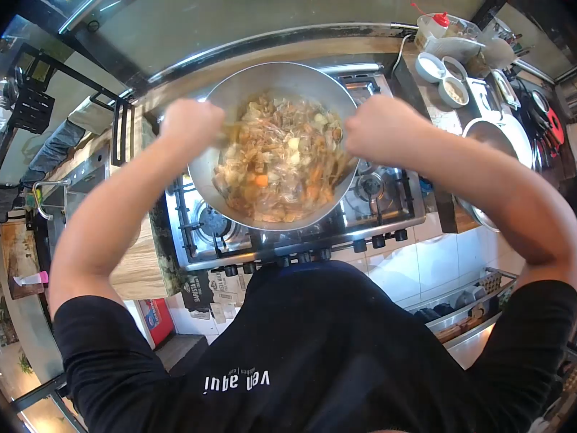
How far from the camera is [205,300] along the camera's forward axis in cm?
148.0

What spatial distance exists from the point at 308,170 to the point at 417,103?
0.46 m

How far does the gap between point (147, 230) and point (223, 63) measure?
0.57 m

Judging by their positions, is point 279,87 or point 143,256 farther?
point 143,256

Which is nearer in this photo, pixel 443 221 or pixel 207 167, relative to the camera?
pixel 207 167

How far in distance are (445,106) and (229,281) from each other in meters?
1.54

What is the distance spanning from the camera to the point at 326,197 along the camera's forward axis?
1.639ft

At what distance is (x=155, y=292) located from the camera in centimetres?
57.9

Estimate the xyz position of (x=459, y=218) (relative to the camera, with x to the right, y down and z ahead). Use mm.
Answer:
(508, 4, 515)

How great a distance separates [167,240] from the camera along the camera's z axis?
25.80 inches

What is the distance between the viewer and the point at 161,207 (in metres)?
0.65

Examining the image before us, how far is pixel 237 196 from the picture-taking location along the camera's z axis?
1.682 feet

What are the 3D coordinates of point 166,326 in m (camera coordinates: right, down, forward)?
(-0.951, 0.849, 1.384)

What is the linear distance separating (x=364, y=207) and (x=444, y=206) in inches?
10.35

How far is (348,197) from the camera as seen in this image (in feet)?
2.05

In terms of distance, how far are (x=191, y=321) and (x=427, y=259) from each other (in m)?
1.85

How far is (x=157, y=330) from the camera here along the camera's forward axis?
1.27m

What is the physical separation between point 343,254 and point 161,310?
141.6 centimetres

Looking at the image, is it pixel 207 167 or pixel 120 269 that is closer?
pixel 207 167

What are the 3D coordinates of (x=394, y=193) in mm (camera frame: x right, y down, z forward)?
(319, -69, 611)

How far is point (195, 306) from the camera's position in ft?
4.91
